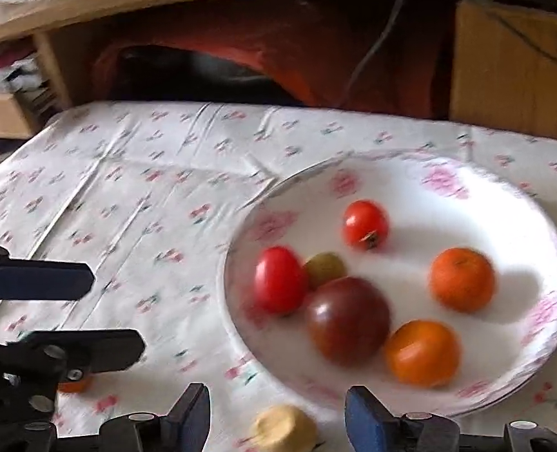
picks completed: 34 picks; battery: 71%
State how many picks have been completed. 34 picks
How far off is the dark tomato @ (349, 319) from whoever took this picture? Its depth is about 8.1 inches.
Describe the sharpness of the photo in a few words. Somewhat soft and blurry
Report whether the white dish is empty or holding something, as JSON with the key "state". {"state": "holding something"}
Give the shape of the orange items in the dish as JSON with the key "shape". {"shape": "round"}
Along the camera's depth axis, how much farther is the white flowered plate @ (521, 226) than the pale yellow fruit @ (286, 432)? By about 2.3 inches.
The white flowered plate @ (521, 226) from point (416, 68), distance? That's roughly 10.8 inches.
